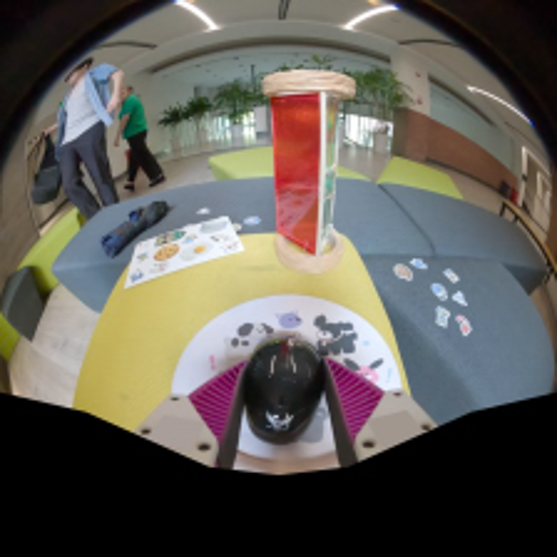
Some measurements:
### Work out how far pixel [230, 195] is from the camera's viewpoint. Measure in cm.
63.1 centimeters.

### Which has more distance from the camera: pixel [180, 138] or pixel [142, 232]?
Pixel [180, 138].

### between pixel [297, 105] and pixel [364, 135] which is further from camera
Pixel [364, 135].

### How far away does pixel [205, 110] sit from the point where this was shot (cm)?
420.2 centimeters.

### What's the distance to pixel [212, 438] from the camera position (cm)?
6.5 centimeters.

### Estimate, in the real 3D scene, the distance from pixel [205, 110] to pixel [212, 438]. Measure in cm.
641.4 centimeters.

